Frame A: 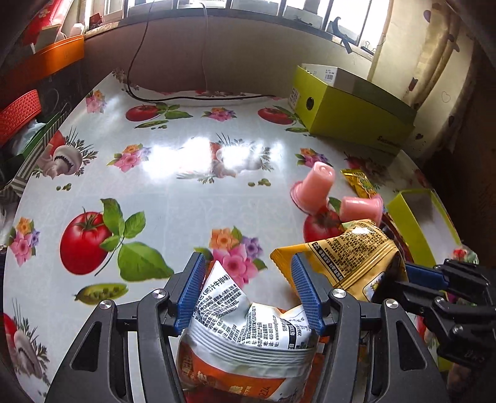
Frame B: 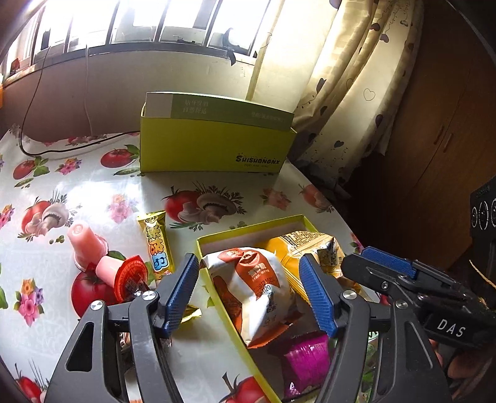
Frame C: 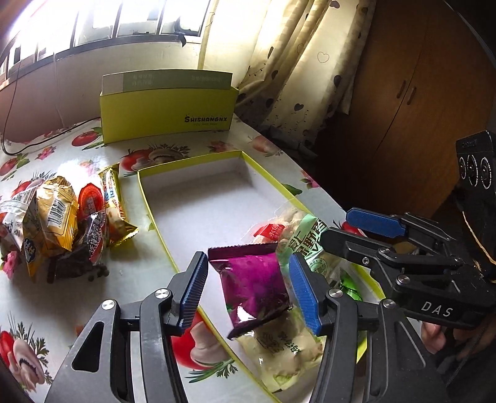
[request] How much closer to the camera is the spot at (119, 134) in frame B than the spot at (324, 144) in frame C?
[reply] 0.554 m.
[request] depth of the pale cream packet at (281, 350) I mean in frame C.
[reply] 0.112 m.
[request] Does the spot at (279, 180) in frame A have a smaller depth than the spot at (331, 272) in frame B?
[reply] No.
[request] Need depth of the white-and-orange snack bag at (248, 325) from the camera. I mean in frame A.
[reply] 0.086 m.
